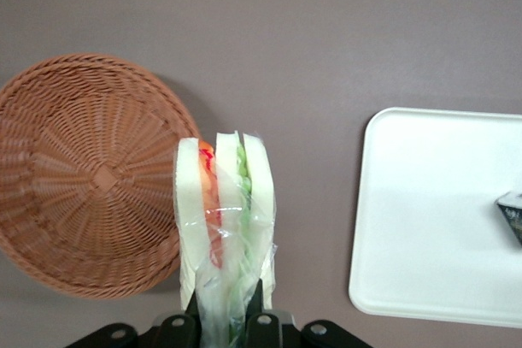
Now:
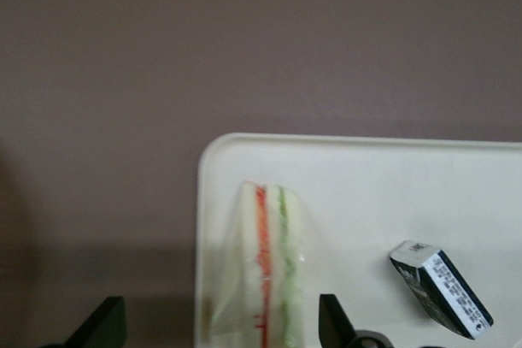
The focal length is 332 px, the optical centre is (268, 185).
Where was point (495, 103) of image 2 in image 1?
out of view
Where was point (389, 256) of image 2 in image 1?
[496, 202]
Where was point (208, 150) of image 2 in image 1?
[372, 119]
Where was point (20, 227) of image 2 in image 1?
hidden
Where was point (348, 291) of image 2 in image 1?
[461, 225]
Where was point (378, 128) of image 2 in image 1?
[499, 106]
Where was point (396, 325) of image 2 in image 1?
[495, 251]
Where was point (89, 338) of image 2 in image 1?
on the gripper
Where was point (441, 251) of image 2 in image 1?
out of view
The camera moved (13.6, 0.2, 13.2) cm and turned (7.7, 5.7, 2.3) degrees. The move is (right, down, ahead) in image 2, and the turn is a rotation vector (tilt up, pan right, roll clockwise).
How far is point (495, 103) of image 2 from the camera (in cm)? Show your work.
Match in image 1: out of view, so can't triangulate
Depth by eye ~ 31.1 cm
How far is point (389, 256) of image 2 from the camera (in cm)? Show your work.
Match in image 1: (496, 202)
Lens distortion: small
With the camera's turn undone = (496, 202) rotated by (-7.7, -5.7, -2.3) degrees = (454, 237)
Parallax in x = 454 - 389 = 65 px
Pixels from centre = 454 - 268 = 186 px
Depth = (focal length * move right - pixels from centre * move ahead) / parallax = (332 * 13.6 - 186 * 13.2) / 65 = (4515.2 - 2455.2) / 65 = 2060 / 65 = 31.7 cm
